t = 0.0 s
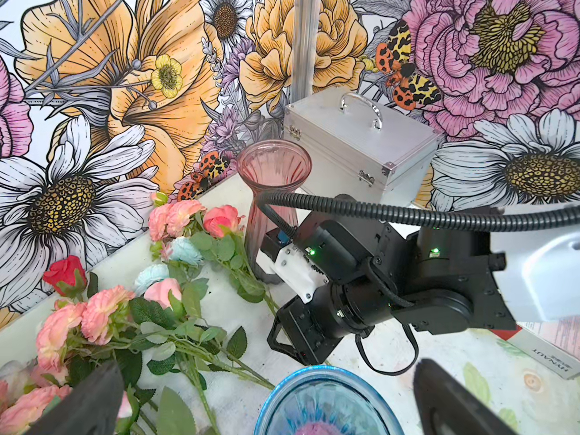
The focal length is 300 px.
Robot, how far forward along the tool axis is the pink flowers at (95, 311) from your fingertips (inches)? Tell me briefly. That'd be 8.9 in.
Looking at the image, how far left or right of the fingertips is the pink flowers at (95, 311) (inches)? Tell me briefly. About 9.0 in left.
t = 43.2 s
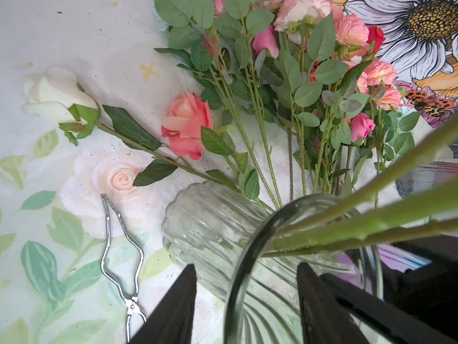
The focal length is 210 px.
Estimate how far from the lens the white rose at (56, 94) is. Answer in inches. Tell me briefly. About 7.2 in from the camera.
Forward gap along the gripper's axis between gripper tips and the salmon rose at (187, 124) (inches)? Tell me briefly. I'd say 6.2 in.
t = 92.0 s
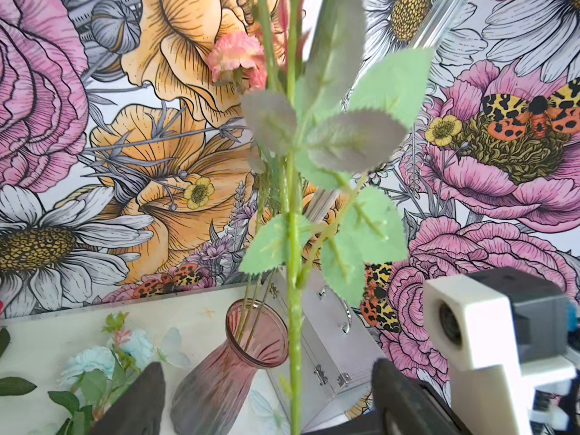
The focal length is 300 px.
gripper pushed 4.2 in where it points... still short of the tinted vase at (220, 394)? yep
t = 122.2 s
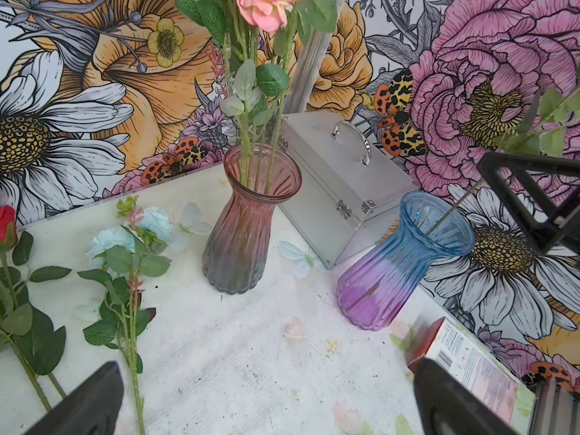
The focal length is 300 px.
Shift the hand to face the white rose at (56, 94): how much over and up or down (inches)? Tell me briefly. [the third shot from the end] The offset is 6.7 in left and 2.1 in up.
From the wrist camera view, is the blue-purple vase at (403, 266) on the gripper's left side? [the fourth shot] nope
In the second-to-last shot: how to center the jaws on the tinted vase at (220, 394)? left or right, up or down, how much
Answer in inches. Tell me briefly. That's 2.8 in left and 12.5 in down.
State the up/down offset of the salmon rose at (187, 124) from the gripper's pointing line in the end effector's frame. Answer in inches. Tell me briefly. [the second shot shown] Estimate: 0.7 in up.
